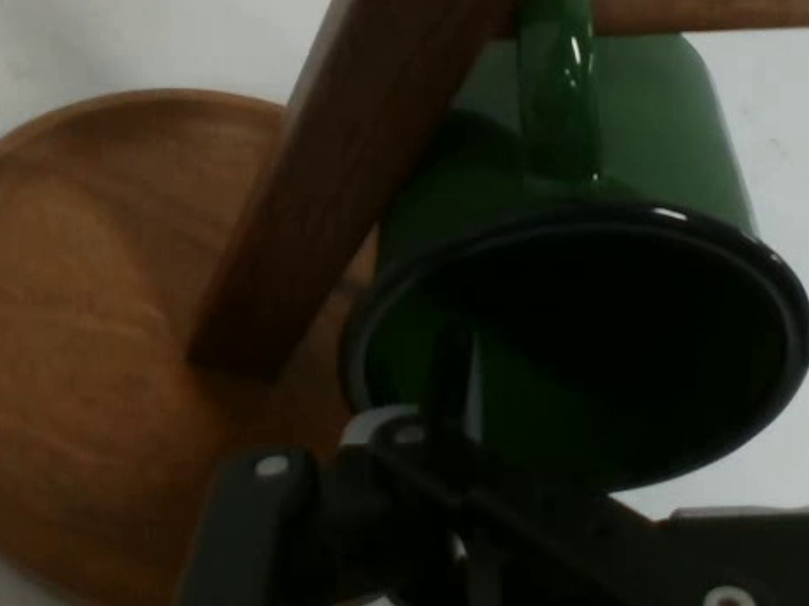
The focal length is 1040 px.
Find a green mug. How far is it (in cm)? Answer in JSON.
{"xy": [567, 231], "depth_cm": 16.4}
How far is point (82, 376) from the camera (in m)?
0.230
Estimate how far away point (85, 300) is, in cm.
23.9
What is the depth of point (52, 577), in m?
0.209
